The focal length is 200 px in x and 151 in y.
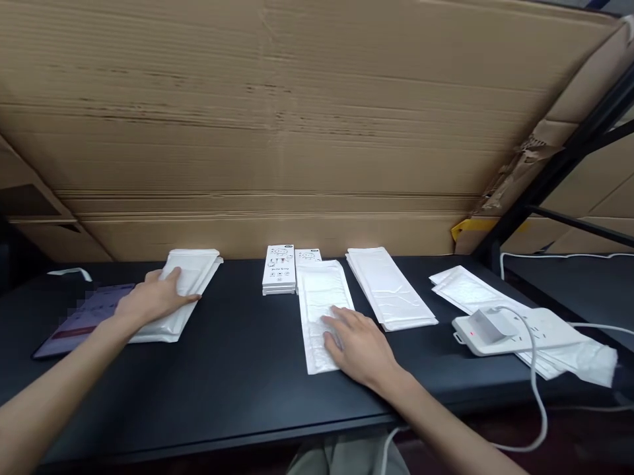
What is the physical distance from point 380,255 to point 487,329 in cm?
27.1

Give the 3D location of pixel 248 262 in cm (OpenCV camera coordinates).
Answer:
(-17.3, 8.3, 52.7)

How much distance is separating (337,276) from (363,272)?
65 mm

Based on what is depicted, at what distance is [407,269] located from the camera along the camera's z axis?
1.743ft

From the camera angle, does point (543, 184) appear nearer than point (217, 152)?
No

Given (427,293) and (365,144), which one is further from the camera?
(427,293)

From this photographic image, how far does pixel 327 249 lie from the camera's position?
1.864 ft

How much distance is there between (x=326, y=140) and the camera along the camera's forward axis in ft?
1.25

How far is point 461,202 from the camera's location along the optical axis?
523 millimetres

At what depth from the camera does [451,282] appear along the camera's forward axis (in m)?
0.46

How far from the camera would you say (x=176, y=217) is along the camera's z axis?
470mm

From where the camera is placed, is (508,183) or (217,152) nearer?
(217,152)

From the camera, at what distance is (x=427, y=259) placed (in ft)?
1.96

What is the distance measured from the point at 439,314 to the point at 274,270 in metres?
0.35

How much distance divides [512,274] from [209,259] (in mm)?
823

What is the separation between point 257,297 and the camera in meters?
0.43

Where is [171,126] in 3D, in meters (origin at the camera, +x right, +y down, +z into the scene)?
(-0.241, -0.241, 0.338)

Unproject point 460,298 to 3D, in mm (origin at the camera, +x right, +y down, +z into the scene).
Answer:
(307, 170, 427)

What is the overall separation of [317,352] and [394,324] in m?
0.15

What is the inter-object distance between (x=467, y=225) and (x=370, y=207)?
0.30m

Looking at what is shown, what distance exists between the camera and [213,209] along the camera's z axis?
46.3cm
